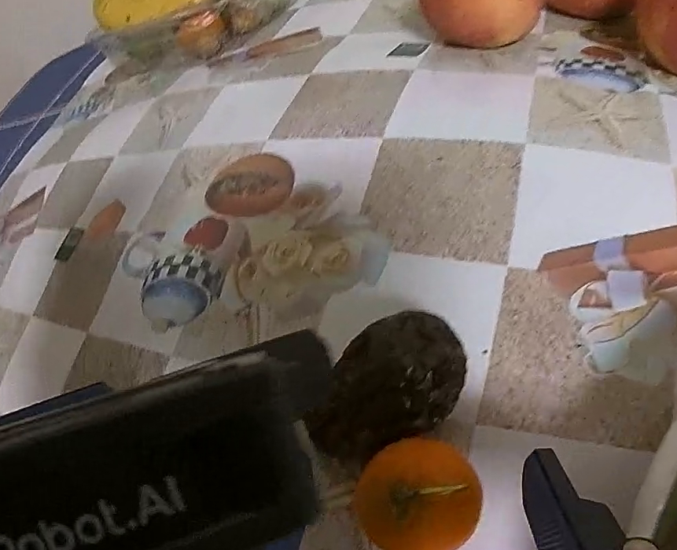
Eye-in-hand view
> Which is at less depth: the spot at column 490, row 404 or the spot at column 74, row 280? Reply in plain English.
The spot at column 490, row 404 is nearer the lens.
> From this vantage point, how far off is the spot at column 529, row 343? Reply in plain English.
Roughly 156 mm.
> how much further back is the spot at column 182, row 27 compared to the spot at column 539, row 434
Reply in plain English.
Estimated 198 mm.
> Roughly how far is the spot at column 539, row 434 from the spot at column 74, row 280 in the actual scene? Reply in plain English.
Best guess: 258 mm.
